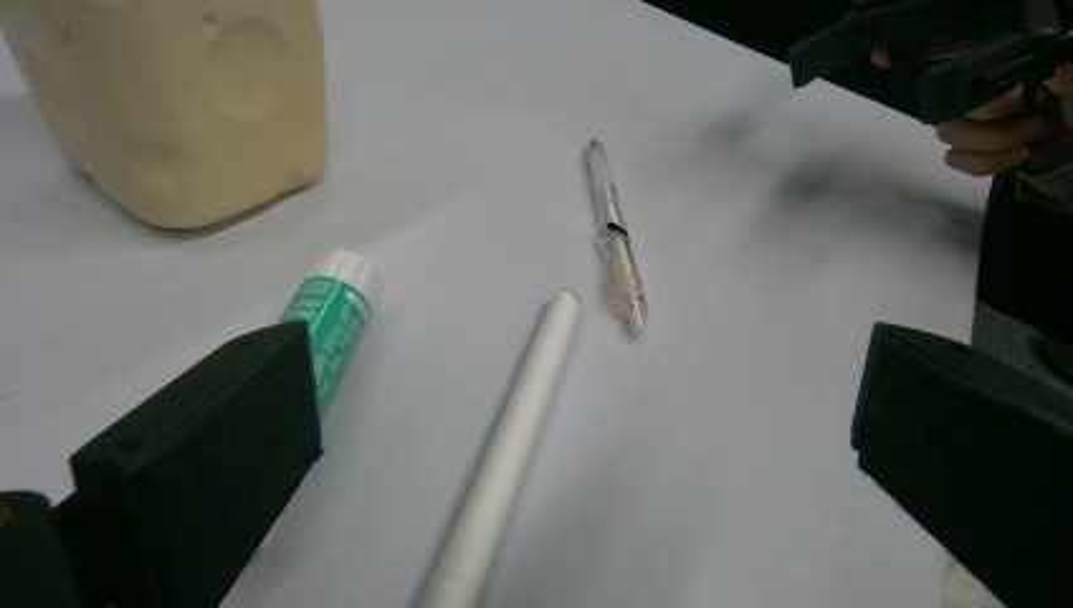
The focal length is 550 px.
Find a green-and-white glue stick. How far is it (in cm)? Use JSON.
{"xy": [332, 302], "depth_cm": 17.7}
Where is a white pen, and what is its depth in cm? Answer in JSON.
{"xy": [623, 292], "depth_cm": 23.8}
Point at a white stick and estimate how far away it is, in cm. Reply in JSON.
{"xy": [456, 583], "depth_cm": 14.4}
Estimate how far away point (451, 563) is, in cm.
14.7
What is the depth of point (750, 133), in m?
0.400
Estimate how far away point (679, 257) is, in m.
0.278
